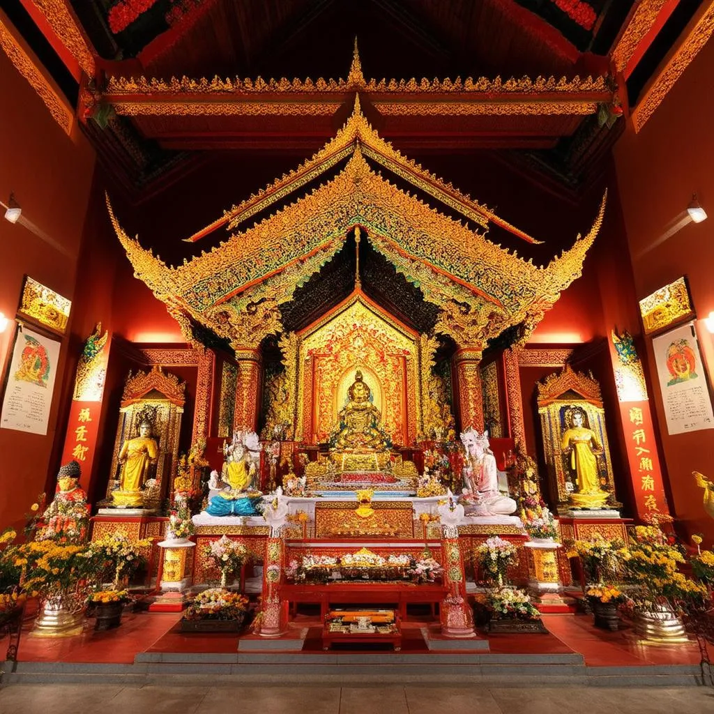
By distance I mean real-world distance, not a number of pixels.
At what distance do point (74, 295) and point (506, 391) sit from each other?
7.54 metres

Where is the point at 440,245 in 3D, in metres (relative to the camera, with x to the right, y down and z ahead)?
(1.27, -1.70, 6.98)

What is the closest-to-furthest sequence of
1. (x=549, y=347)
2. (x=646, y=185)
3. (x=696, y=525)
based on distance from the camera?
(x=696, y=525) < (x=646, y=185) < (x=549, y=347)

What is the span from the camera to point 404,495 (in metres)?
6.85

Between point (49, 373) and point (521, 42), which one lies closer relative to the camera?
point (49, 373)

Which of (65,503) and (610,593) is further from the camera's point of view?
(65,503)

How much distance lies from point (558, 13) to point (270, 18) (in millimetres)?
6176

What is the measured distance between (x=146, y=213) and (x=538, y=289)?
8140 millimetres

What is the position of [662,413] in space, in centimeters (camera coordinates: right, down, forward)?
(435, 81, 651)

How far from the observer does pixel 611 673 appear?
3.67 meters

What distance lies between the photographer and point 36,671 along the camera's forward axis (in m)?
3.69

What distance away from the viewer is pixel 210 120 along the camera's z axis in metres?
9.55

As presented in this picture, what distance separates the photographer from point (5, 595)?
4.23 m

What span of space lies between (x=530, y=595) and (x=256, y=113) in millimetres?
9196

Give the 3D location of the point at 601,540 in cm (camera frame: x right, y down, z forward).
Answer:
(306, 230, 571)

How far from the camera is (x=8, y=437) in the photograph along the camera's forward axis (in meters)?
5.77

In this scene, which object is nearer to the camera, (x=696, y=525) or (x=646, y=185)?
(x=696, y=525)

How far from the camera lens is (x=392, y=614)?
14.3 ft

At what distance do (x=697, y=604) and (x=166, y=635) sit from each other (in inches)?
203

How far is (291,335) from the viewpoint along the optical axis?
8.66 metres

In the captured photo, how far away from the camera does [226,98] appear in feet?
27.4

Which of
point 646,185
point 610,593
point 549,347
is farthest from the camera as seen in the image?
point 549,347

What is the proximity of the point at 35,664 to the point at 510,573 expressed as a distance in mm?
5236
